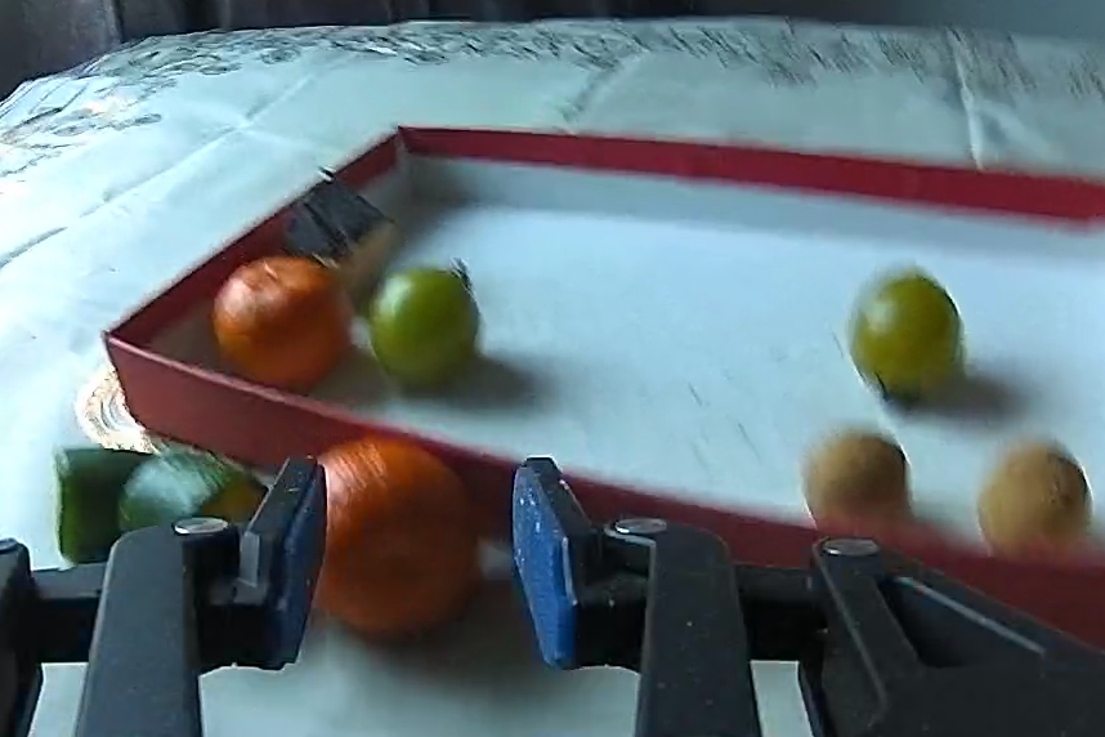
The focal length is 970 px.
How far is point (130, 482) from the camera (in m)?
0.235
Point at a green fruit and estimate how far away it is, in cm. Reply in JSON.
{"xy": [425, 313], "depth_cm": 29.1}
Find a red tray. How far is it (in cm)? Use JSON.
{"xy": [669, 295], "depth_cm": 32.6}
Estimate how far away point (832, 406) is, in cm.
26.1
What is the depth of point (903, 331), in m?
0.247
